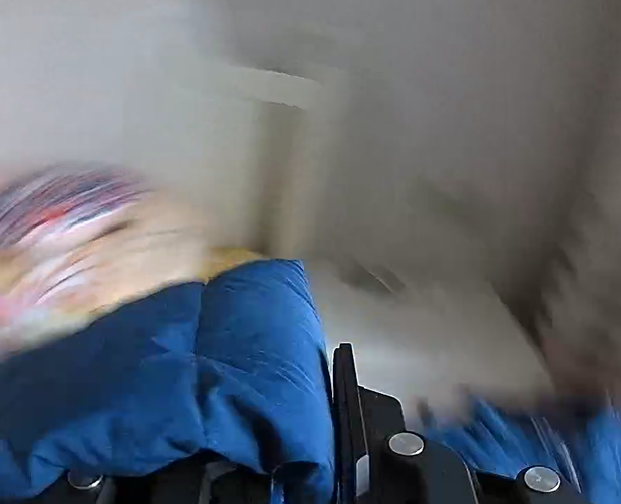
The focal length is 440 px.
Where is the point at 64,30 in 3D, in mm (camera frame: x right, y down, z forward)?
(-611, -547, 855)

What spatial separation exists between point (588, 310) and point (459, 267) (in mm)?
368

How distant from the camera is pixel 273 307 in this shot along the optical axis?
111 mm

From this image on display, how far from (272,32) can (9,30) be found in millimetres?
722

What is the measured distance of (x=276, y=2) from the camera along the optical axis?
2.838 ft

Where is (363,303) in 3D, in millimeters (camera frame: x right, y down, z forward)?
(112, 110, 918)

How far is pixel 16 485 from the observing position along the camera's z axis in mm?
54

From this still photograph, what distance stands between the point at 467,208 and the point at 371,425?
103.3 cm

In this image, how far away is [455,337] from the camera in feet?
2.801

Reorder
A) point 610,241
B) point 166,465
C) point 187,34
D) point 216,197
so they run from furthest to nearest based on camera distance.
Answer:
point 216,197, point 187,34, point 610,241, point 166,465

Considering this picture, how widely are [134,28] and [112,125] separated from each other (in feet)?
0.788

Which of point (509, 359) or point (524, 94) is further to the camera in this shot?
point (524, 94)

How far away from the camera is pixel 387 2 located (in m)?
0.858

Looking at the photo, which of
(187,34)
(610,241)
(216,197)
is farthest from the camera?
(216,197)

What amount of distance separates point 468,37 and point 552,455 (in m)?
0.888

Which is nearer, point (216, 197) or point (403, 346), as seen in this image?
point (403, 346)

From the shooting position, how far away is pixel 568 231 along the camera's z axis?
1.044 m

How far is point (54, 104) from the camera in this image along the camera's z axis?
92.5 cm

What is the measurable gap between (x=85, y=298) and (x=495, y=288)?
3.221 feet

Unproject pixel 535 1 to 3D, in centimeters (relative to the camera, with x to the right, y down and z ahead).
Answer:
(54.0, -60.7, 82.7)

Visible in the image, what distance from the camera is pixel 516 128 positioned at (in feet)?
3.123

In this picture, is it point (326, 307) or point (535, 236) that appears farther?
point (535, 236)

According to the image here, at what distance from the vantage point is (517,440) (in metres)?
0.352
